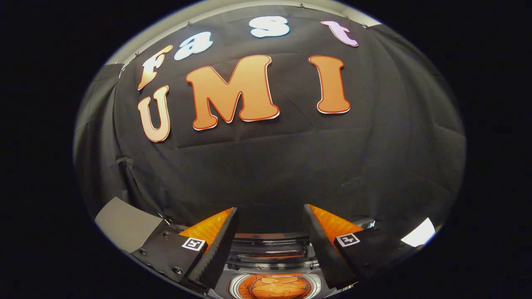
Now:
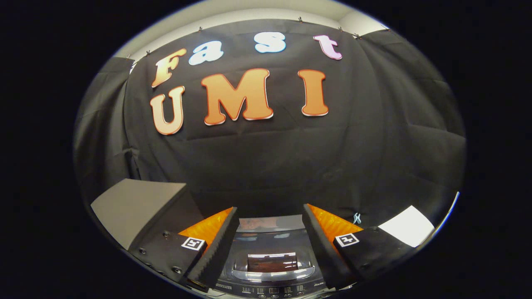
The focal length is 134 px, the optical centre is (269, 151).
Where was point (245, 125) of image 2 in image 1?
[243, 129]
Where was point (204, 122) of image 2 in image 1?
[192, 126]
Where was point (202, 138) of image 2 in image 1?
[194, 146]
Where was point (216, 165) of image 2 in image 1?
[213, 177]
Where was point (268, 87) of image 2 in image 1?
[271, 77]
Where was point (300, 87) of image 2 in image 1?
[314, 76]
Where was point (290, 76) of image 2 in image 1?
[299, 63]
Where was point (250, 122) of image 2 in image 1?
[250, 124]
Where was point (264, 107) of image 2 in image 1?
[267, 104]
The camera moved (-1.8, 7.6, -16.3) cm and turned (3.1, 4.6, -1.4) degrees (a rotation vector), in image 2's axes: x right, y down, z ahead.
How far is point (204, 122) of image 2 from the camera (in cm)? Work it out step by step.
In image 1: (192, 126)
Lens distortion: too large to triangulate
Depth ≈ 67.7 cm
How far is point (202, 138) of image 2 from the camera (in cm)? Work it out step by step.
In image 1: (194, 146)
Lens distortion: too large to triangulate
Depth ≈ 70.4 cm
